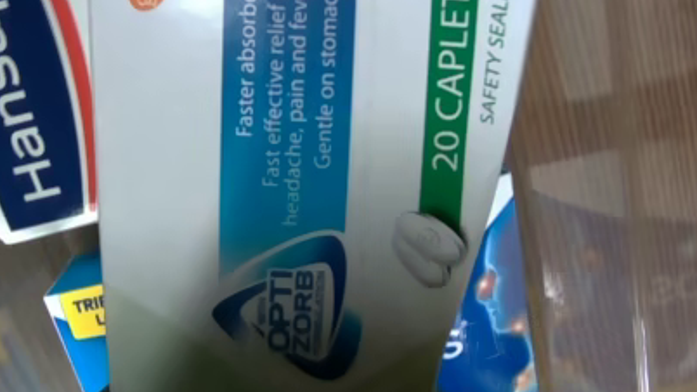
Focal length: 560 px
[request] I'd like to know the distance between the surface at 375,0 and the surface at 179,165.
[reply] The distance from the surface at 375,0 to the surface at 179,165 is 2.9 cm.
[request] Camera-to-surface at 685,125 range?
[reply] The estimated depth of the surface at 685,125 from the camera is 17.6 cm.
[request] Depth to the surface at 340,339, please.
[reply] The camera sees the surface at 340,339 at a depth of 7.0 cm.
[request] How far off is the surface at 340,339 from the surface at 685,125?
[reply] The Euclidean distance from the surface at 685,125 to the surface at 340,339 measures 15.0 cm.
[request] Estimate the real-world distance between the surface at 259,196 and the surface at 644,302.
[reply] Taking depth into account, the surface at 259,196 and the surface at 644,302 are 16.6 cm apart.
[request] Could you estimate how far the surface at 375,0 is from the camera?
[reply] In camera coordinates, the surface at 375,0 has a depth of 6.3 cm.
[request] Identify whichever of the surface at 179,165 and the surface at 644,302 lies farther from the camera.
[reply] Of the surface at 179,165 and the surface at 644,302, the one farther from the camera is the surface at 644,302.
[request] please estimate depth for the surface at 259,196
[reply] The camera depth at the surface at 259,196 is 6.6 cm.
